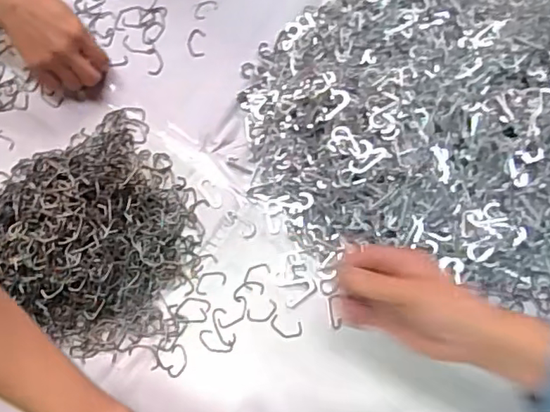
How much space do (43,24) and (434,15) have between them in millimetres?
447

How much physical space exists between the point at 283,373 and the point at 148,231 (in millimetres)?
197

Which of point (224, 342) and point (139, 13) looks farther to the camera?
point (139, 13)

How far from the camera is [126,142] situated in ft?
1.960

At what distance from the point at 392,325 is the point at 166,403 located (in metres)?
0.224

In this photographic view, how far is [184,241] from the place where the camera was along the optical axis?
572 millimetres

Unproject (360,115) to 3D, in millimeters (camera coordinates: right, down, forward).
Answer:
(82, -91, 613)

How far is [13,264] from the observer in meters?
0.476

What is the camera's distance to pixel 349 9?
0.715 m

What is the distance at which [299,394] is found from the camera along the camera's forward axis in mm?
542

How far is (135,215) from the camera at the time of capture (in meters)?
0.544

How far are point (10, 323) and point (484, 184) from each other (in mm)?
501

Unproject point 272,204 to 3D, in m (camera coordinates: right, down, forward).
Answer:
(-0.008, 0.001, 0.609)

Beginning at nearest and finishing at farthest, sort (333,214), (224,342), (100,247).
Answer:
(100,247) < (224,342) < (333,214)

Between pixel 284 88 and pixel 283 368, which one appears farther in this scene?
pixel 284 88

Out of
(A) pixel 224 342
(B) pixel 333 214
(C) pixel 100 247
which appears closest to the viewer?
(C) pixel 100 247

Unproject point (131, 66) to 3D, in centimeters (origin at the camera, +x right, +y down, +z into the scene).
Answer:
(-17.2, -16.2, 63.9)

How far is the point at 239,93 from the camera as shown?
64.7 centimetres

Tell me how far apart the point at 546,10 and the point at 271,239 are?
0.415 metres

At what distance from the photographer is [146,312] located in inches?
20.98

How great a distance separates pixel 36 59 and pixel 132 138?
0.129m
